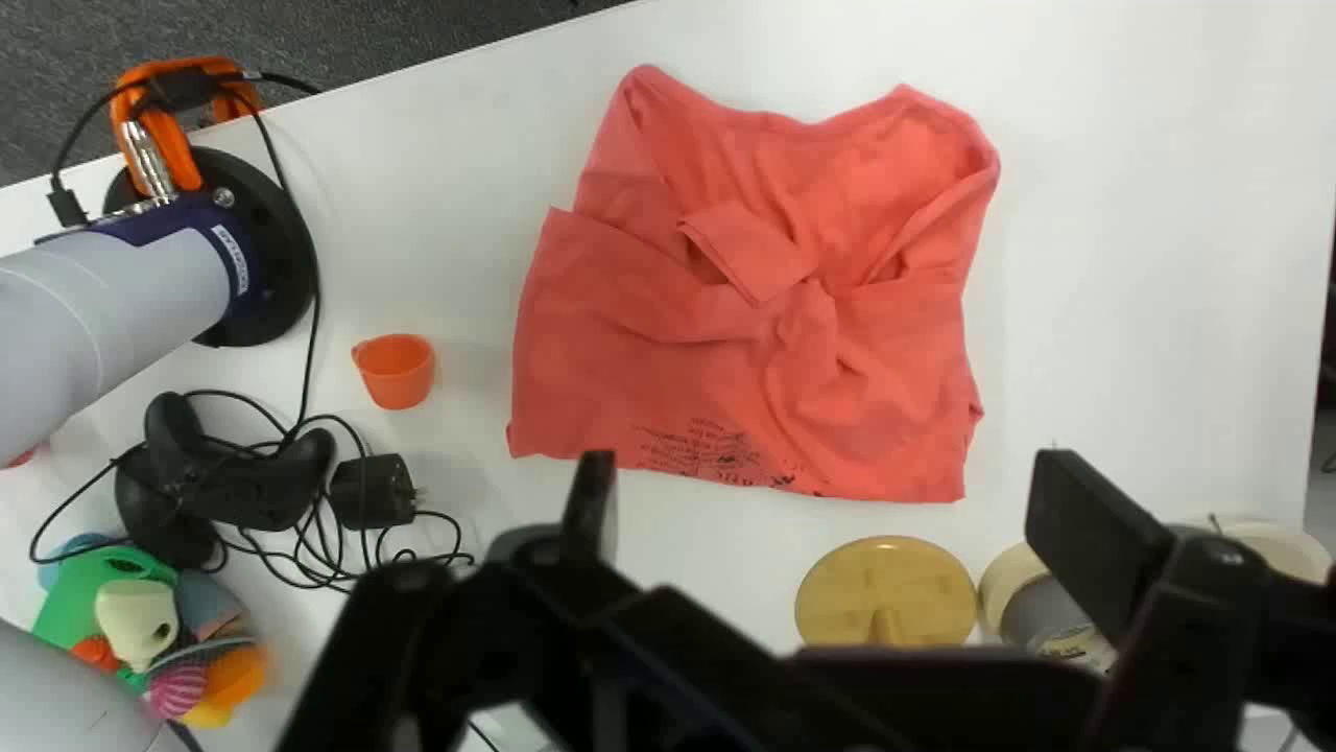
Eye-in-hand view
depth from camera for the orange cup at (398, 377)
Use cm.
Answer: 60
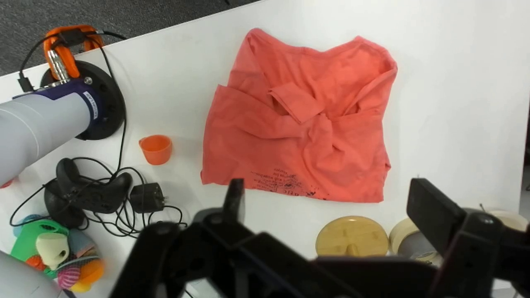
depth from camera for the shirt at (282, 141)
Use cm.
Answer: 60
